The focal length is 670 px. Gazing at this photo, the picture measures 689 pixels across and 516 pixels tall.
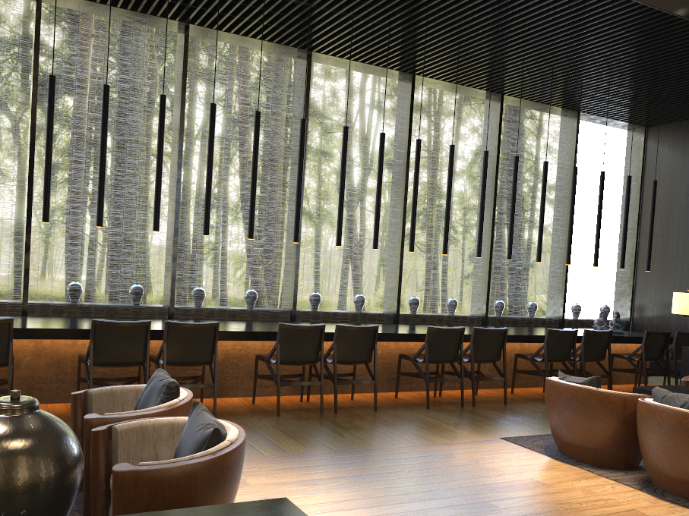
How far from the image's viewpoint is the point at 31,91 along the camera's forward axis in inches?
270

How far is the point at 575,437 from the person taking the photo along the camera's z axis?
16.2 feet

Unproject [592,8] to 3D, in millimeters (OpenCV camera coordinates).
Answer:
(2354, -2367, 6572)

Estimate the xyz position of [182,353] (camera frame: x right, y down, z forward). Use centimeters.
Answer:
(-136, 80, 560)

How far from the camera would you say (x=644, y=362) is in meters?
8.22

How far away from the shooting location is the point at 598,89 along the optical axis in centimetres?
908

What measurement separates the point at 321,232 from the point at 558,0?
16705 mm

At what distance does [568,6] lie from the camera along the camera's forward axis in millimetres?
6563

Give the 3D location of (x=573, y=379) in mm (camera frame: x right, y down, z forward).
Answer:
(1721, 913, 5047)

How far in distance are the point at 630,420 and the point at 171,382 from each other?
3.26 metres

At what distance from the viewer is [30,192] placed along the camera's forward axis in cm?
680

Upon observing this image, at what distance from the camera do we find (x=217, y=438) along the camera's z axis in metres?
2.76

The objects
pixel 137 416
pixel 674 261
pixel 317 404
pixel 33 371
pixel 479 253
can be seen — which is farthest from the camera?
pixel 674 261

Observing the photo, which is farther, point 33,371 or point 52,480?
point 33,371

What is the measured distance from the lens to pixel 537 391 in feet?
26.8

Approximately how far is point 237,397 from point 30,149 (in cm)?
326

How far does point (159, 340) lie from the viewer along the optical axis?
232 inches

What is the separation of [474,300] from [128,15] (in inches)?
225

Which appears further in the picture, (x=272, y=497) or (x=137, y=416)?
(x=272, y=497)

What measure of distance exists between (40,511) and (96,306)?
6.08 meters

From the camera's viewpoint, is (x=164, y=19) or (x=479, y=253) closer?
(x=164, y=19)

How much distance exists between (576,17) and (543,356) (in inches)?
139

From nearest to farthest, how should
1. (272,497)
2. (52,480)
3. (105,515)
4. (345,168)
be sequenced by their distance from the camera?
(52,480), (105,515), (272,497), (345,168)
